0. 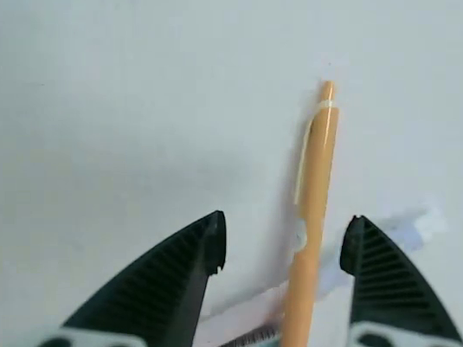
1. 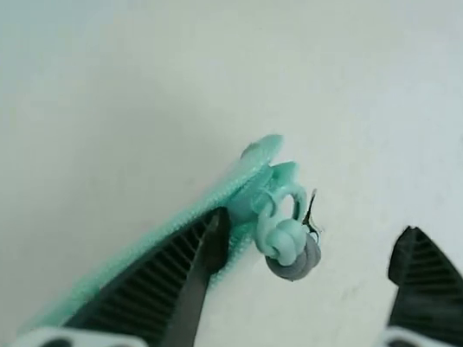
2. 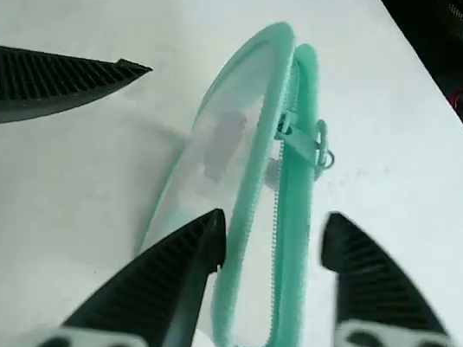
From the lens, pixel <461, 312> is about 41.1 centimeters away.
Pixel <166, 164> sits 32.3 centimeters from the camera.
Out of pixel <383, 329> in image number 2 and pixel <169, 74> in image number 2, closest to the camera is pixel <383, 329> in image number 2.
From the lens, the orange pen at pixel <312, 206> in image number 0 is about 18.2 centimeters away.
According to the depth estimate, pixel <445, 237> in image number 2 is 41.4 centimeters from the camera.
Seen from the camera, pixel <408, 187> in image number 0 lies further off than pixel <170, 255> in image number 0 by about 7.9 centimeters.
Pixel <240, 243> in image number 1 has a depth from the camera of 14.5 centimeters.
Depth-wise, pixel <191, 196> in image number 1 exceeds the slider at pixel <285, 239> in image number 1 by 16.7 centimeters.
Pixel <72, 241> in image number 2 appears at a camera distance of 29.6 centimeters.
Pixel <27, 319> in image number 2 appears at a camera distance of 28.3 centimeters.
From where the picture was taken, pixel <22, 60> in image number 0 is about 18.3 centimeters away.
